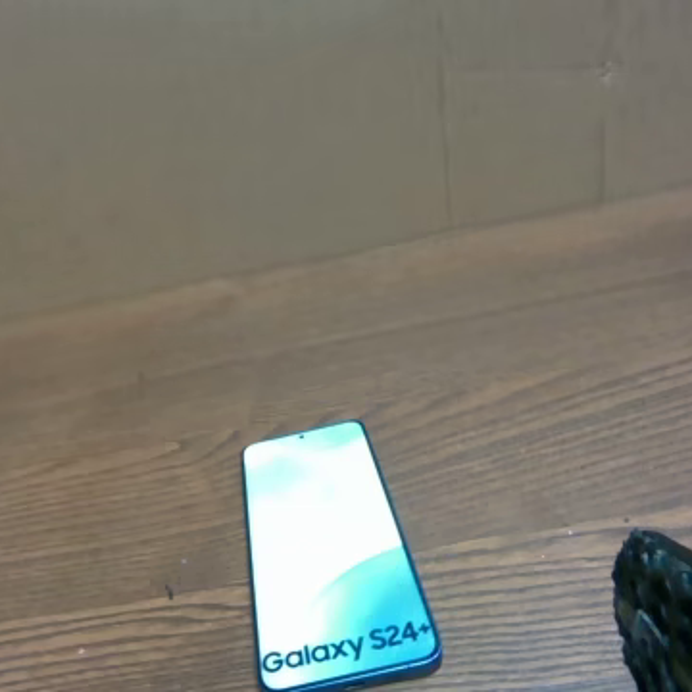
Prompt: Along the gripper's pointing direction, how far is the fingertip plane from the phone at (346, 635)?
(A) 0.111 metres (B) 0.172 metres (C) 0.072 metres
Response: A

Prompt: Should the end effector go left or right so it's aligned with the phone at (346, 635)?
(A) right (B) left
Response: A

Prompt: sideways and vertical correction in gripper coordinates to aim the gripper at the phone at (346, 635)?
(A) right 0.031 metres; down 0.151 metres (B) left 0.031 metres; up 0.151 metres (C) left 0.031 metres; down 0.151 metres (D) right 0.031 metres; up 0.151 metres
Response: A

